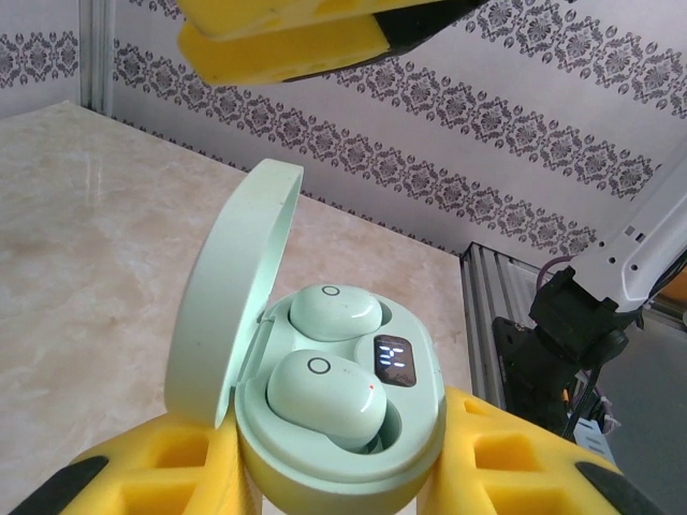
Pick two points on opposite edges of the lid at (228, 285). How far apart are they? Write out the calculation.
Actual size ≈ 5.1 cm
Opposite edges: (185, 416), (271, 160)
Size in the image = √((271 − 185)² + (416 − 160)²) = 270 px
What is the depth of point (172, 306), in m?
0.418
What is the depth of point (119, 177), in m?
0.569
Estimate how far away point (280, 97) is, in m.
0.702
